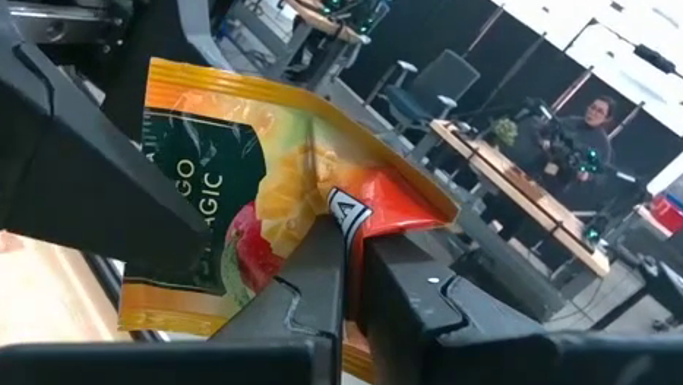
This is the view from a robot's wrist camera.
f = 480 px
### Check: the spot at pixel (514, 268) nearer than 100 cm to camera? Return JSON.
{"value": false}

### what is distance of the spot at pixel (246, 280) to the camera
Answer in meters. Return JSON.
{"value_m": 0.111}

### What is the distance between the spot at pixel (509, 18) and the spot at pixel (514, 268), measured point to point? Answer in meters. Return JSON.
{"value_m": 2.491}

